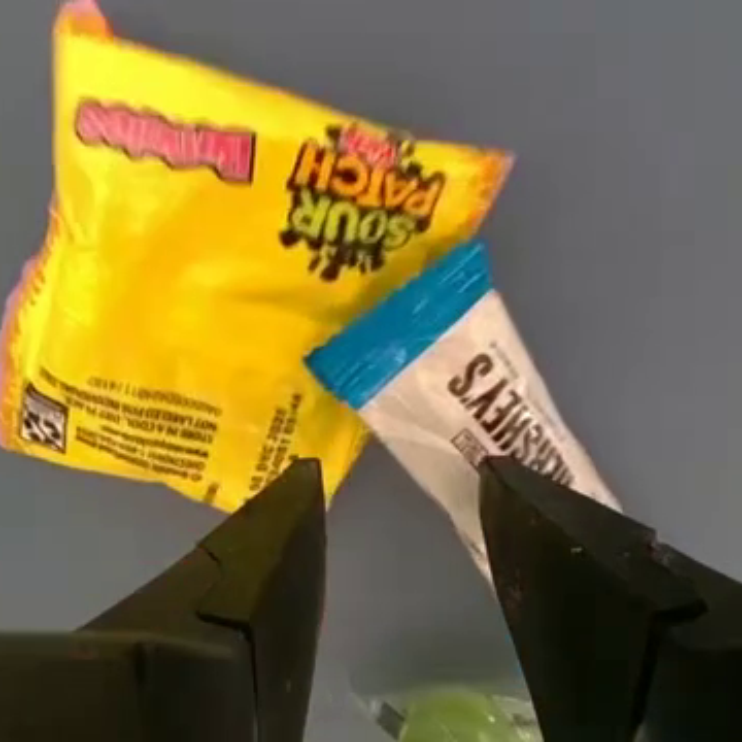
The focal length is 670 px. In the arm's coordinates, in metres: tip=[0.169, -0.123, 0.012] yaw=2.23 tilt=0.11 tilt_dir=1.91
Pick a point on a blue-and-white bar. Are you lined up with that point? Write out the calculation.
Blue-and-white bar: pixel (487, 423)
Spot straight below the gripper: (398, 491)
Gap right in the picture ≈ 0.015 m
Gap up in the picture ≈ 0.011 m
Picture right, in the arm's axes = (cos(yaw), sin(yaw)) = (cos(2.23), sin(2.23)) = (-0.612, 0.790)
Picture up, in the arm's axes = (-sin(yaw), cos(yaw)) = (-0.790, -0.612)
Move = gap right × picture right + gap up × picture up = 0.015 × (-0.612, 0.790) + 0.011 × (-0.790, -0.612) = (-0.018, 0.005) m
New position = tip + move = (0.169, -0.123) + (-0.018, 0.005) = (0.151, -0.118) m
Length of the move = √((-0.018)² + 0.005²) = 0.019 m
Lined up (within 0.02 m)? 0.019 < 0.02, so yes
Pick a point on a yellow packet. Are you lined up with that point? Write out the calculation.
Yellow packet: pixel (229, 289)
Spot straight below the gripper: (398, 491)
Gap right in the picture ≈ -0.026 m
Gap up in the picture ≈ 0.034 m
Picture right, in the arm's axes = (cos(yaw), sin(yaw)) = (cos(2.23), sin(2.23)) = (-0.612, 0.790)
Picture up, in the arm's axes = (-sin(yaw), cos(yaw)) = (-0.790, -0.612)
Move = gap right × picture right + gap up × picture up = -0.026 × (-0.612, 0.790) + 0.034 × (-0.790, -0.612) = (-0.011, -0.041) m
New position = tip + move = (0.169, -0.123) + (-0.011, -0.041) = (0.158, -0.164) m
Length of the move = √((-0.011)² + (-0.041)²) = 0.042 m
Lined up (within 0.02 m)? 0.042 ≥ 0.02, so no
